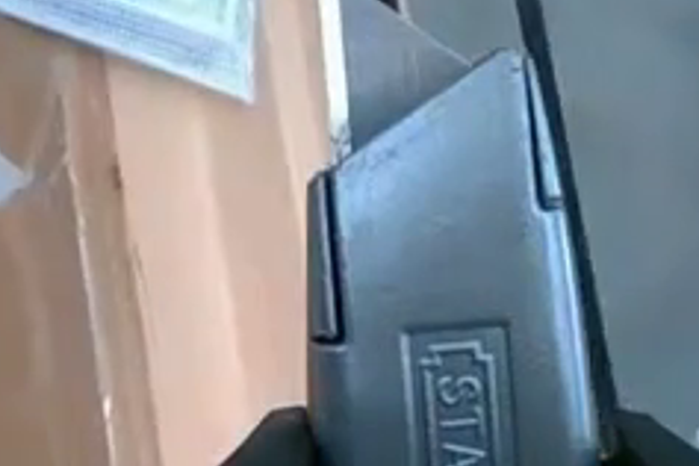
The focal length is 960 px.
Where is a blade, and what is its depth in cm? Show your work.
Position in the image: (393, 69)
Edges: (325, 64), (451, 52)
Size in the image = √((451 - 325)² + (64 - 52)²) = 127 px
True size ≈ 1.4 cm
Depth = focal length × true size / size in the image = 960 × 1.4 / 127 = 10.6 cm
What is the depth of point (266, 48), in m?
0.48
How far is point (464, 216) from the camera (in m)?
0.09
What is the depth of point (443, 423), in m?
0.09
